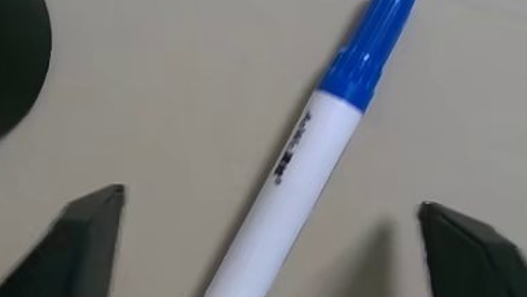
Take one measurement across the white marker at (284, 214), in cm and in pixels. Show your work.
Physical span ~ 1.4 cm
Opposite edges: (255, 198), (303, 224)
Span in pixels = sqrt((303 - 255)**2 + (224 - 198)**2) = 55 px
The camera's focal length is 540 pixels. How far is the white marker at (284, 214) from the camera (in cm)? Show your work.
Distance = focal length * physical span / span in pixels = 540 * 1.4 / 55 = 13.7 cm
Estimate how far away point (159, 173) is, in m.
0.16
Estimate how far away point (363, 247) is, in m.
0.15
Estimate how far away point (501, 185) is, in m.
0.14
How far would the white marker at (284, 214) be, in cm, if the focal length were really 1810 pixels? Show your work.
Distance = focal length * physical span / span in pixels = 1810 * 1.4 / 55 = 46.1 cm
